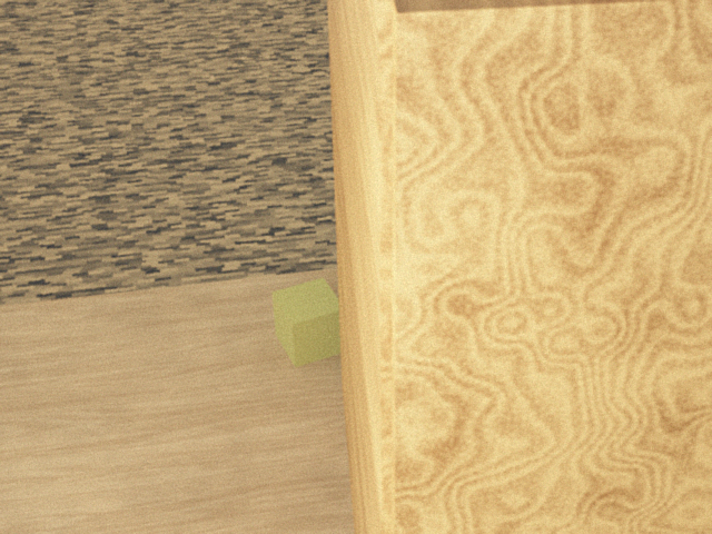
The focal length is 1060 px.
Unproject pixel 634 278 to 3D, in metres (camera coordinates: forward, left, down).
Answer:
(0.290, -0.076, 0.003)

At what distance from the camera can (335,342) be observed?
2.742 feet

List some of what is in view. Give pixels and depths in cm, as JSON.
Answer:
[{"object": "block", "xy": [307, 322], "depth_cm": 81.1}]

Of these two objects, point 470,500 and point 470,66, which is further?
point 470,500

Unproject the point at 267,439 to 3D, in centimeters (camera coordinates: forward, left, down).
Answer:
(77.1, 6.4, 12.6)

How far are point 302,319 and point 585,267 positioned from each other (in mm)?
536

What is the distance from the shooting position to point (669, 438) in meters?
0.329

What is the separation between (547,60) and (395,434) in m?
0.127

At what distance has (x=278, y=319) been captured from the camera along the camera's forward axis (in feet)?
2.764

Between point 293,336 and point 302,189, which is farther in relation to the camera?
point 302,189

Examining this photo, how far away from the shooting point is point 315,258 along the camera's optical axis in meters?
2.440

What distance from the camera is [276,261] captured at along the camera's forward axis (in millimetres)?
2433

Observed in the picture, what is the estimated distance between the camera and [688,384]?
31.6 centimetres

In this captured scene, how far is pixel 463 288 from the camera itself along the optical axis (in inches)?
11.33

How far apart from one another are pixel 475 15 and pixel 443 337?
9.6 centimetres

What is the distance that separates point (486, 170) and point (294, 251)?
2204mm

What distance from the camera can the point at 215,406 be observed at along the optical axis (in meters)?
0.800
